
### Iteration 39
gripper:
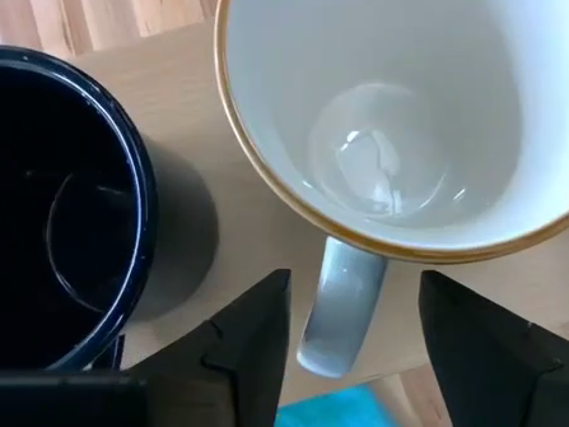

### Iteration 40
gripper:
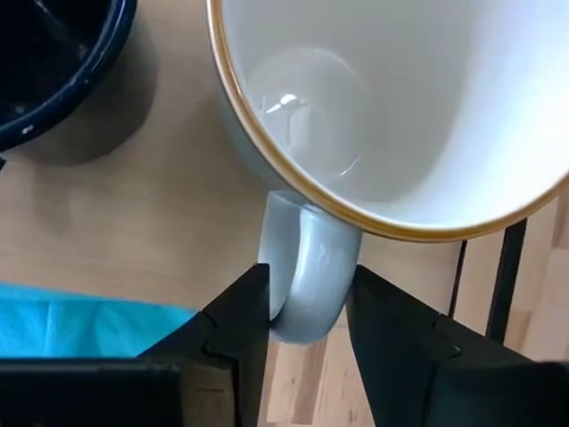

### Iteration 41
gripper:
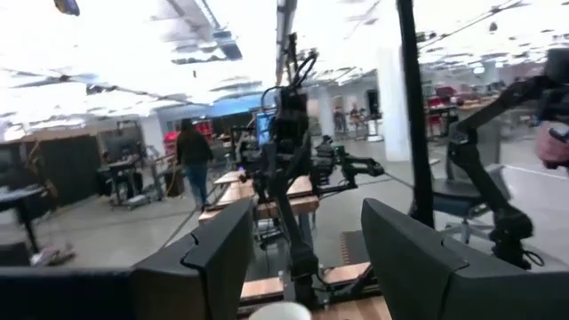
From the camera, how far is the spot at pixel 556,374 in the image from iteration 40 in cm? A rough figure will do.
Estimated at 4 centimeters.


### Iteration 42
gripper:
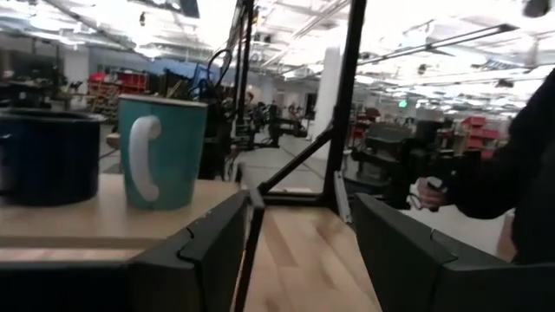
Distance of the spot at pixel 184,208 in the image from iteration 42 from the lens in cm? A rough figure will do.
Somewhere near 32 centimeters.

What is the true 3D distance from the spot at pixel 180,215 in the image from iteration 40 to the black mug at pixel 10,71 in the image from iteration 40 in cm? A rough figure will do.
Close to 10 centimeters.

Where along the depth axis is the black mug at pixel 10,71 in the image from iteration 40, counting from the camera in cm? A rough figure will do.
The black mug at pixel 10,71 in the image from iteration 40 sits about 17 centimeters away.

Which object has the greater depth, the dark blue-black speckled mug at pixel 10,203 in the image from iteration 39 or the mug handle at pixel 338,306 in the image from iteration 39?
The dark blue-black speckled mug is farther.

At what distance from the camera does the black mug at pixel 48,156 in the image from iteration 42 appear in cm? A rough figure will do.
About 27 centimeters.

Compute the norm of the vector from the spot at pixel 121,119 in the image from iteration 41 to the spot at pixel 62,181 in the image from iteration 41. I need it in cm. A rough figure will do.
Somewhere around 159 centimeters.

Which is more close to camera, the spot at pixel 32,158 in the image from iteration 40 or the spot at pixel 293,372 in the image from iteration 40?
The spot at pixel 32,158 in the image from iteration 40 is closer.

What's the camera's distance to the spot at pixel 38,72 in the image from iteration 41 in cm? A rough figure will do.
489 centimeters or so.

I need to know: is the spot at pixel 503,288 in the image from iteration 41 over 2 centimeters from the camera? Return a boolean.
true

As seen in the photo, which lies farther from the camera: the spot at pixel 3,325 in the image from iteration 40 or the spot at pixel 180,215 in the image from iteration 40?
I'd go with the spot at pixel 3,325 in the image from iteration 40.

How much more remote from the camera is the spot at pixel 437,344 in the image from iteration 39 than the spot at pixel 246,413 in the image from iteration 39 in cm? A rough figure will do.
The spot at pixel 437,344 in the image from iteration 39 sits 2 centimeters further back.

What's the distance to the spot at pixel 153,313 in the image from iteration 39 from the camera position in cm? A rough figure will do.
Its depth is about 21 centimeters.

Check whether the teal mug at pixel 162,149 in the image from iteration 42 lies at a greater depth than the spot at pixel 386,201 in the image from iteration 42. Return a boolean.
false

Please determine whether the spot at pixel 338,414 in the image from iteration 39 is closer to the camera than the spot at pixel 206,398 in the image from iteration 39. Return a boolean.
false

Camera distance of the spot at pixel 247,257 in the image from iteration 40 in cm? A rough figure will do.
19 centimeters or so.

